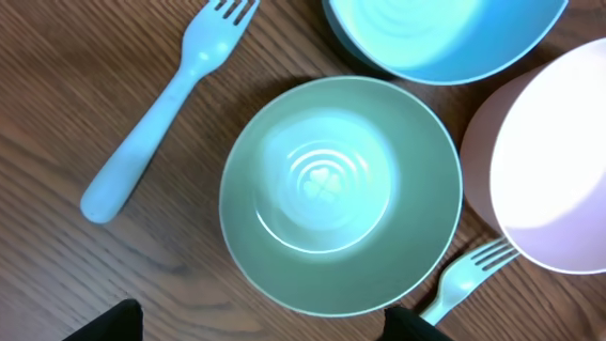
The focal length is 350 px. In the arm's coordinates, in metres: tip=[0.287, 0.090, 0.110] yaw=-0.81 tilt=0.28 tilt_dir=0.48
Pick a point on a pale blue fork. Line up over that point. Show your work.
Pale blue fork: at (162, 118)
Where the gripper would land: (249, 220)
Error right in the picture ≈ -0.047 m
Error up in the picture ≈ 0.056 m
Picture right, in the arm's axes = (cos(yaw), sin(yaw)) = (cos(-0.81), sin(-0.81)) = (0.689, -0.724)
Picture up, in the arm's axes = (-sin(yaw), cos(yaw)) = (0.724, 0.689)
Move = error right · picture right + error up · picture up = -0.047 · (0.689, -0.724) + 0.056 · (0.724, 0.689) = (0.008, 0.073) m
Target = tip + move = (0.287, 0.090) + (0.008, 0.073) = (0.295, 0.163) m
Length of the move = √(0.008² + 0.073²) = 0.073 m
Lined up before the move (within 0.02 m)? 0.073 ≥ 0.02, so no
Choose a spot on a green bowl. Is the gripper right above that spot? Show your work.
Green bowl: at (342, 195)
Where the gripper would land: (249, 220)
Error right in the picture ≈ 0.058 m
Error up in the picture ≈ 0.011 m
Picture right, in the arm's axes = (cos(yaw), sin(yaw)) = (cos(-0.81), sin(-0.81)) = (0.689, -0.724)
Picture up, in the arm's axes = (-sin(yaw), cos(yaw)) = (0.724, 0.689)
Move = error right · picture right + error up · picture up = 0.058 · (0.689, -0.724) + 0.011 · (0.724, 0.689) = (0.048, -0.034) m
Target = tip + move = (0.287, 0.090) + (0.048, -0.034) = (0.335, 0.056) m
Length of the move = √(0.048² + (-0.034)²) = 0.059 m
Lined up (within 0.02 m)? 0.059 ≥ 0.02, so no
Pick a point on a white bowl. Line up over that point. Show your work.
White bowl: at (553, 160)
Where the gripper would land: (249, 220)
Error right in the picture ≈ 0.192 m
Error up in the picture ≈ 0.033 m
Picture right, in the arm's axes = (cos(yaw), sin(yaw)) = (cos(-0.81), sin(-0.81)) = (0.689, -0.724)
Picture up, in the arm's axes = (-sin(yaw), cos(yaw)) = (0.724, 0.689)
Move = error right · picture right + error up · picture up = 0.192 · (0.689, -0.724) + 0.033 · (0.724, 0.689) = (0.156, -0.116) m
Target = tip + move = (0.287, 0.090) + (0.156, -0.116) = (0.443, -0.026) m
Length of the move = √(0.156² + (-0.116)²) = 0.194 m
Lined up before the move (within 0.02 m)? 0.194 ≥ 0.02, so no
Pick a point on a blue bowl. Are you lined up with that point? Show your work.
Blue bowl: at (447, 39)
Where the gripper would land: (249, 220)
Error right in the picture ≈ 0.114 m
Error up in the picture ≈ 0.103 m
Picture right, in the arm's axes = (cos(yaw), sin(yaw)) = (cos(-0.81), sin(-0.81)) = (0.689, -0.724)
Picture up, in the arm's axes = (-sin(yaw), cos(yaw)) = (0.724, 0.689)
Move = error right · picture right + error up · picture up = 0.114 · (0.689, -0.724) + 0.103 · (0.724, 0.689) = (0.153, -0.012) m
Target = tip + move = (0.287, 0.090) + (0.153, -0.012) = (0.440, 0.078) m
Length of the move = √(0.153² + (-0.012)²) = 0.153 m
Lined up (within 0.02 m)? 0.153 ≥ 0.02, so no
